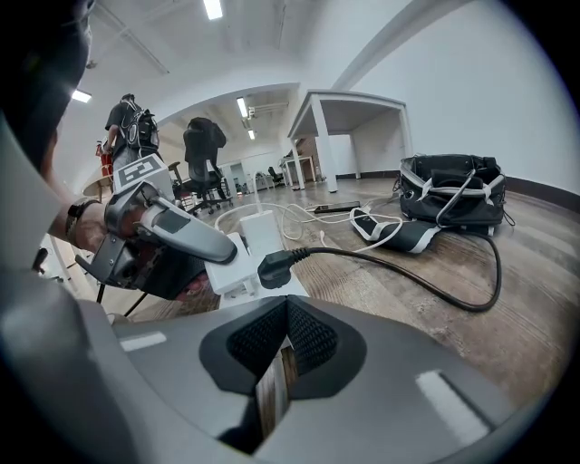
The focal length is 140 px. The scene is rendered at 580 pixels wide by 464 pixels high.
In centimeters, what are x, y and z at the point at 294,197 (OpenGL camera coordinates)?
(4.7, 27.5, -115.8)

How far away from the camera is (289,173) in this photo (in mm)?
3735

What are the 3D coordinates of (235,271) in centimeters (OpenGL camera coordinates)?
(-5.0, -4.0, -12.1)

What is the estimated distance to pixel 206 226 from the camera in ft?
0.381

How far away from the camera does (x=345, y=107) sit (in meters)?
0.876

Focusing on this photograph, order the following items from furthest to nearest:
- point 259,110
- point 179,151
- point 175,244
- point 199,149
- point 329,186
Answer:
point 179,151, point 259,110, point 199,149, point 329,186, point 175,244

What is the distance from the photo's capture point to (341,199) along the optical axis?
0.658 m

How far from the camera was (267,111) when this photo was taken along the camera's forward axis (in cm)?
392.9

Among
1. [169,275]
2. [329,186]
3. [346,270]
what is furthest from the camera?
[329,186]

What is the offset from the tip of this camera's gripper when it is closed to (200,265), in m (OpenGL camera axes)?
(-0.088, 0.014, -0.025)

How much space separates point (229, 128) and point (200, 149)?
4911 mm

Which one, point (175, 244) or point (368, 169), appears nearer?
point (175, 244)

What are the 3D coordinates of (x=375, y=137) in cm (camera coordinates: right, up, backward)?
(105.9, 111.7, -131.5)

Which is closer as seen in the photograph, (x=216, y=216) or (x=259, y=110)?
(x=216, y=216)

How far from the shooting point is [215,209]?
1800 millimetres

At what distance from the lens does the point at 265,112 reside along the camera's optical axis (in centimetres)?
398.0

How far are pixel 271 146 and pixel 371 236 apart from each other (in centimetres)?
628.3

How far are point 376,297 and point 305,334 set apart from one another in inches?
3.86

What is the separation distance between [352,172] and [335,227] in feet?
7.044

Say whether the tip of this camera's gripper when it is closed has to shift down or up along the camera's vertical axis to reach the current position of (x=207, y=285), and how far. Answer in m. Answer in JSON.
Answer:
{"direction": "down", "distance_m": 0.044}

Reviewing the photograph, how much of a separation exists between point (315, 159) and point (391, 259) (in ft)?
12.396

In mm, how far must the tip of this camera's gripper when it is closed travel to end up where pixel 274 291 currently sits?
33

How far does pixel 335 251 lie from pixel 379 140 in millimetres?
1865

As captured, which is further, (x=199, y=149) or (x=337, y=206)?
(x=199, y=149)

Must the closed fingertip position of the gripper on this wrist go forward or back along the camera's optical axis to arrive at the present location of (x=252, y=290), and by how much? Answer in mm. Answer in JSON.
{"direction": "forward", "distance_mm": 23}

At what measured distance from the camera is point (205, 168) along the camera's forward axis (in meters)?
1.399

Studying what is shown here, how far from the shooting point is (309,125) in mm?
1255
